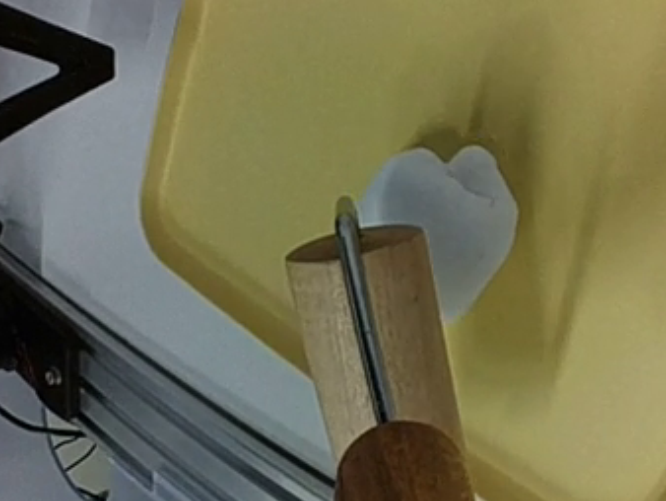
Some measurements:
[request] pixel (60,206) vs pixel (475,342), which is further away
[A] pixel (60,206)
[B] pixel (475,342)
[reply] [A] pixel (60,206)
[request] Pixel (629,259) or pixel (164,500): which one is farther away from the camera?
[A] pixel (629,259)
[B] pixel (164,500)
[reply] [B] pixel (164,500)
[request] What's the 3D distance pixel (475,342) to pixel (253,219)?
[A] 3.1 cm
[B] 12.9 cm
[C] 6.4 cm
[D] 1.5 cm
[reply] [B] 12.9 cm
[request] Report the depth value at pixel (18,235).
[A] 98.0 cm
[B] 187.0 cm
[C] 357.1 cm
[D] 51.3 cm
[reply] [D] 51.3 cm
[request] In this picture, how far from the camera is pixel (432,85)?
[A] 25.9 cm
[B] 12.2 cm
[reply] [A] 25.9 cm
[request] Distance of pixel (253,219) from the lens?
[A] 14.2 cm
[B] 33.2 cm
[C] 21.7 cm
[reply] [B] 33.2 cm
